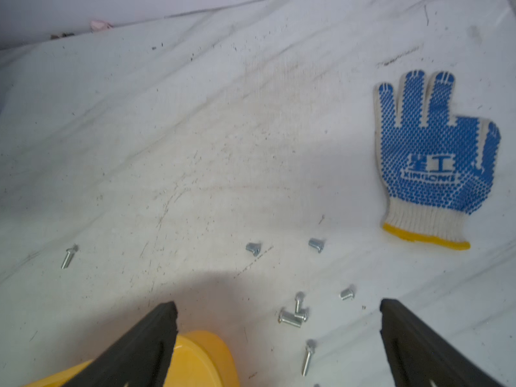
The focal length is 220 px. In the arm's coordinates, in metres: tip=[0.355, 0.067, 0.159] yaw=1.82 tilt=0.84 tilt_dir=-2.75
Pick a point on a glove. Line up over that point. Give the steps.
Glove: pixel (435, 148)
Going straight down, the gripper lands at: (298, 293)
Gap right in the image: about 0.157 m
Gap up in the image: about 0.141 m
Image right, in the arm's axes = (cos(yaw), sin(yaw)) = (cos(1.82), sin(1.82)) = (-0.247, 0.969)
Image up, in the arm's axes = (-sin(yaw), cos(yaw)) = (-0.969, -0.247)
Move = gap right * image right + gap up * image up = 0.157 * (-0.247, 0.969) + 0.141 * (-0.969, -0.247) = (-0.175, 0.117) m
Goal = tip + move = (0.355, 0.067) + (-0.175, 0.117) = (0.180, 0.184) m
Distance to move = sqrt((-0.175)^2 + 0.117^2) = 0.211 m
Lined up to begin with (within 0.02 m)? 0.211 >= 0.02, so no
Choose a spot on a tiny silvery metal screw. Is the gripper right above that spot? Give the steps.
Tiny silvery metal screw: pixel (252, 247)
Going straight down, the gripper lands at: (298, 293)
Gap right in the image: about -0.051 m
Gap up in the image: about 0.044 m
Image right, in the arm's axes = (cos(yaw), sin(yaw)) = (cos(1.82), sin(1.82)) = (-0.247, 0.969)
Image up, in the arm's axes = (-sin(yaw), cos(yaw)) = (-0.969, -0.247)
Move = gap right * image right + gap up * image up = -0.051 * (-0.247, 0.969) + 0.044 * (-0.969, -0.247) = (-0.030, -0.060) m
Goal = tip + move = (0.355, 0.067) + (-0.030, -0.060) = (0.325, 0.007) m
Distance to move = sqrt((-0.030)^2 + (-0.060)^2) = 0.067 m
Lined up (within 0.02 m)? 0.067 >= 0.02, so no
